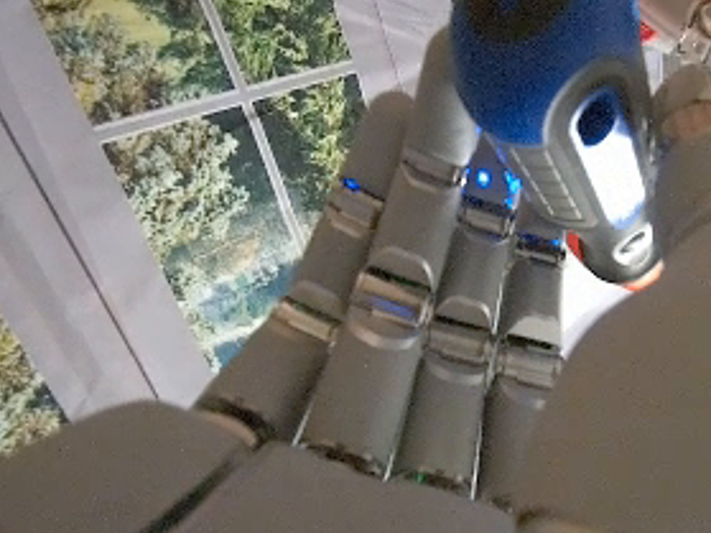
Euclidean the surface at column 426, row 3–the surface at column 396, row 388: 61.1 centimeters
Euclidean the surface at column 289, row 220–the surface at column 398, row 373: 46.5 centimeters
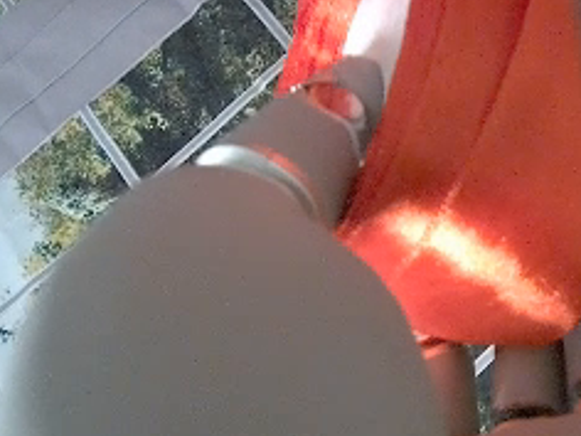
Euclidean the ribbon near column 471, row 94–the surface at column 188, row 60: 55.9 centimeters
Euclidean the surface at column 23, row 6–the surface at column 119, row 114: 18.3 centimeters
